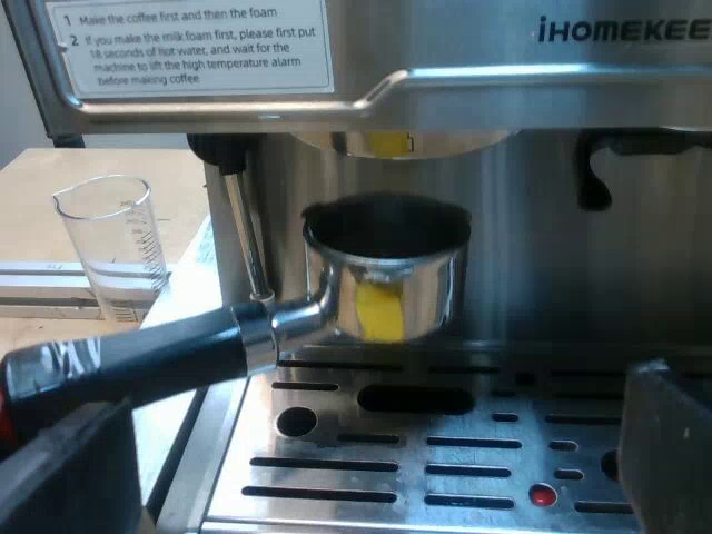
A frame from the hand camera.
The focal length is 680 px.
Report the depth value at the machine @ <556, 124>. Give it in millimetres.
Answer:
176 millimetres
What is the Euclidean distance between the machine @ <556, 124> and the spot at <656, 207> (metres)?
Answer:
0.160 metres
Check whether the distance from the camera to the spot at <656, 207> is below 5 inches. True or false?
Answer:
False
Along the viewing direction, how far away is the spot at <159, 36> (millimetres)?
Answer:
173 millimetres
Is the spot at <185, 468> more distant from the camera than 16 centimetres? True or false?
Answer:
True
